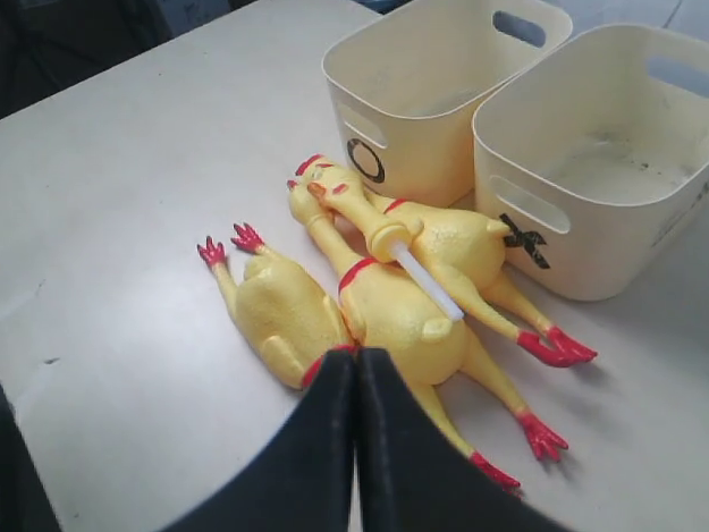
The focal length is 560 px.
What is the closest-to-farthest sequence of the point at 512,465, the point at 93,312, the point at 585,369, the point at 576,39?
the point at 512,465 → the point at 585,369 → the point at 576,39 → the point at 93,312

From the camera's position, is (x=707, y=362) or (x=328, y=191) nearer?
(x=707, y=362)

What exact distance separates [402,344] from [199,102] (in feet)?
1.776

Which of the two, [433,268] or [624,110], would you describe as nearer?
[433,268]

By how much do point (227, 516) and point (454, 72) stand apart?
724 mm

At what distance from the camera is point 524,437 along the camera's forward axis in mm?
456

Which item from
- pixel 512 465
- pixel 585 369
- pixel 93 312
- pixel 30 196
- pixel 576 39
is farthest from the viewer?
pixel 30 196

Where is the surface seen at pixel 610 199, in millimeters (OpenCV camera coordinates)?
(275, -72, 600)

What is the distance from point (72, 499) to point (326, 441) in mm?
485

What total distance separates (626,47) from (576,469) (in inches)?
16.45

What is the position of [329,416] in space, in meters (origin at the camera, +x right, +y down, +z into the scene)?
(-0.004, 0.024, 0.089)

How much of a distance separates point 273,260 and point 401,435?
43.3cm

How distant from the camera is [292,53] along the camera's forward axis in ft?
2.828

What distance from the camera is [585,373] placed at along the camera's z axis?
18.96 inches

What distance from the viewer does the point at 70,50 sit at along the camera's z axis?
1533mm

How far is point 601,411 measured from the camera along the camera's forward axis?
461 mm

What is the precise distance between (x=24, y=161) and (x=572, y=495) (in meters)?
0.770

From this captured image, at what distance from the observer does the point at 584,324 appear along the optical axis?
0.510 m

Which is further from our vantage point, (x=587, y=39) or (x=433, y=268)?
(x=587, y=39)

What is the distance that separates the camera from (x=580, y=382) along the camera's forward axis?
477mm

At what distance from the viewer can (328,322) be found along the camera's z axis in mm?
481

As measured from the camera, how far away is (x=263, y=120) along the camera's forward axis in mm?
763

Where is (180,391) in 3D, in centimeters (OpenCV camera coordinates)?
(-15.9, 11.5, 52.2)
